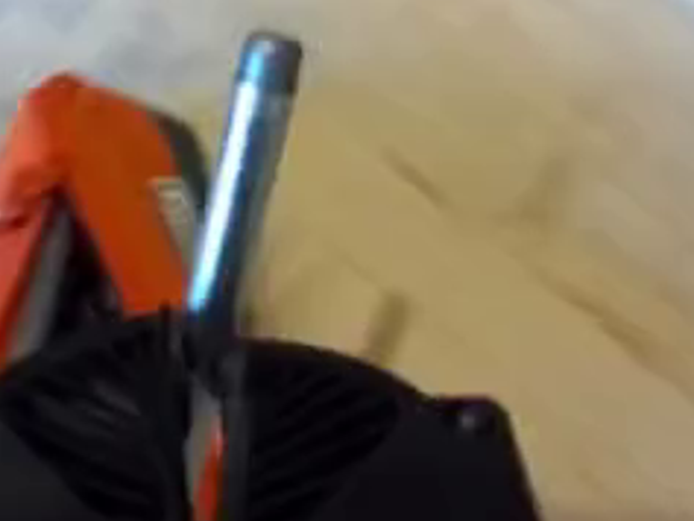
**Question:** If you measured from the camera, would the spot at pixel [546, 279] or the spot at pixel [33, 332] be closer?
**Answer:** the spot at pixel [33, 332]

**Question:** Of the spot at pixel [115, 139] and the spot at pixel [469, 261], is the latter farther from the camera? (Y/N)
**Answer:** Y

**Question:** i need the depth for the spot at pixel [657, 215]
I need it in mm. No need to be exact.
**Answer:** 425 mm

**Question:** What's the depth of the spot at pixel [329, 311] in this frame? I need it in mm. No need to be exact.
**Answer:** 413 mm

